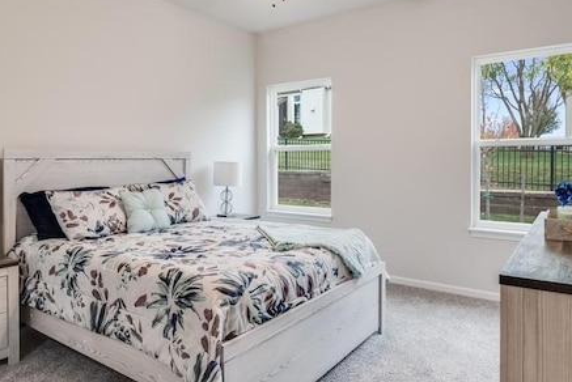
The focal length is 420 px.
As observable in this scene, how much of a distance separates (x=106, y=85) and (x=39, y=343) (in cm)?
203

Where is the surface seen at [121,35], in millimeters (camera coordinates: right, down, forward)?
(-1420, -1339, 3605)

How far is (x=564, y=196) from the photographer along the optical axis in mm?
1750

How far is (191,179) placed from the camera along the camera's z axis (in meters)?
4.31

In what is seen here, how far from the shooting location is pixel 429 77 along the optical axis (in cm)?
381

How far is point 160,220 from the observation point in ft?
10.6

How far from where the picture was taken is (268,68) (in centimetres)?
491

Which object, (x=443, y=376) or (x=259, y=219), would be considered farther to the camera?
(x=259, y=219)

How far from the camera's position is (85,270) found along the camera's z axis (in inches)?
91.4

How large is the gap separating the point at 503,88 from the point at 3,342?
411 centimetres

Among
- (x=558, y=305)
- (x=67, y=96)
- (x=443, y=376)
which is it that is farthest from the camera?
(x=67, y=96)

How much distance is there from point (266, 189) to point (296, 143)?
0.66 m

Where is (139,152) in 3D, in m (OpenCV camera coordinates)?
(-1.31, -0.35, 3.76)

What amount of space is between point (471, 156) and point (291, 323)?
97.0 inches

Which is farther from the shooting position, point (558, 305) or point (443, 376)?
point (443, 376)

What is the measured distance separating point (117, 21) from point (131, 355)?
2792mm

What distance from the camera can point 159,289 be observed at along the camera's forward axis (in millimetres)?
1942

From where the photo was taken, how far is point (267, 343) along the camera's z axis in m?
1.92

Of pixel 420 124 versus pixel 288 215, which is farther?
pixel 288 215

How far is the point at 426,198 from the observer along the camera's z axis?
390cm

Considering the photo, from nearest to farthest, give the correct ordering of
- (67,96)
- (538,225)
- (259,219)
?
1. (538,225)
2. (67,96)
3. (259,219)

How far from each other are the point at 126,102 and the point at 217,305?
2580mm

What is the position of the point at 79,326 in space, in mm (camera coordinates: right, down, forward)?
(-1143, 747, 2361)
